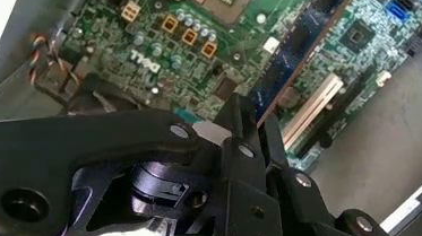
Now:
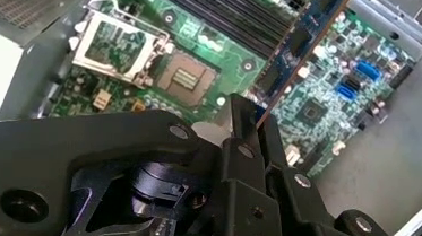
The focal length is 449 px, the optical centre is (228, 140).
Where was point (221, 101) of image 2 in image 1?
[260, 18]
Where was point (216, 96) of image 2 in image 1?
[256, 13]
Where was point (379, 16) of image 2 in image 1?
out of view
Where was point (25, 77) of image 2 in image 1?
out of view
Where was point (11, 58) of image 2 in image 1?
out of view
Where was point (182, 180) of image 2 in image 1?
on the gripper
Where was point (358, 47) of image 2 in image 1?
out of view
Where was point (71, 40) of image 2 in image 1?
out of view
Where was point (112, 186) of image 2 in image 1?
on the gripper
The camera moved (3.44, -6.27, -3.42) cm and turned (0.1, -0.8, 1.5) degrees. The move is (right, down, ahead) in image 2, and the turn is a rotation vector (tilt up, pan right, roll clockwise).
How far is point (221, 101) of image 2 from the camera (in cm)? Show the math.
Same point in image 1: (260, 18)
Lens distortion: small
Without the rotation = (260, 18) rotated by (-0.1, 0.8, -1.5) degrees = (263, 18)
Parallax in y = 18 − 101 = -83 px
Pixels from centre = 18 − 140 = -122 px
Depth = (focal length × move down − pixels from centre × move ahead) / parallax = (449 × (-6.27) − (-122) × (-3.42)) / (-83) = (-2815.23 − 417.24) / (-83) = -3232.47 / (-83) = 38.9 cm
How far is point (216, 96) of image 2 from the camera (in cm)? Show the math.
Same point in image 1: (256, 13)
Lens distortion: small
Without the rotation = (256, 13) rotated by (-0.1, 0.8, -1.5) degrees = (259, 13)
Parallax in y = 13 − 96 = -83 px
Pixels from centre = 13 − 140 = -127 px
Depth = (focal length × move down − pixels from centre × move ahead) / parallax = (449 × (-6.27) − (-127) × (-3.42)) / (-83) = (-2815.23 − 434.34) / (-83) = -3249.57 / (-83) = 39.2 cm
